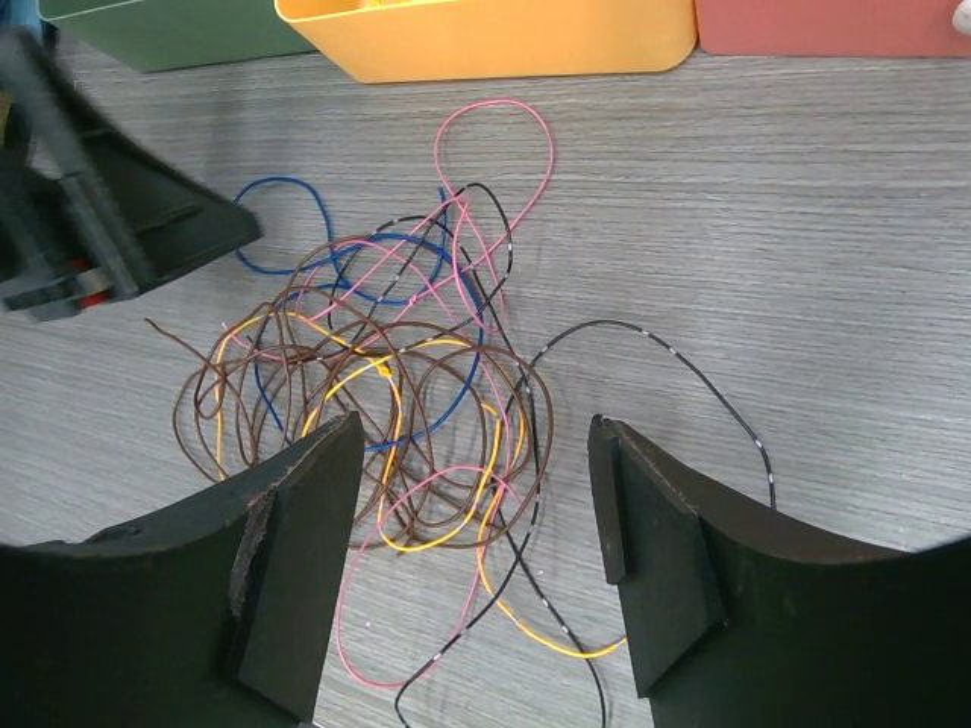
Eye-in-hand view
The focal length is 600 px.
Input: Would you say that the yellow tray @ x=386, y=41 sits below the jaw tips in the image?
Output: No.
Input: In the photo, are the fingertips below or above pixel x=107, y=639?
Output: The fingertips appear above pixel x=107, y=639 in the photo.
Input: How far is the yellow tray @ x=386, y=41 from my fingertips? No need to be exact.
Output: My estimate: 21 centimeters.
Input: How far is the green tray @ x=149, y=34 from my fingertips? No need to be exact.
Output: My estimate: 33 centimeters.
